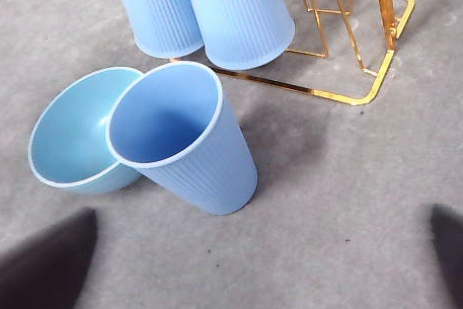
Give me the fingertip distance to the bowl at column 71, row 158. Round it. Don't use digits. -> Thirteen inches.
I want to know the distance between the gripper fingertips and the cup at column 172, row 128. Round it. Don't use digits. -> Ten inches.
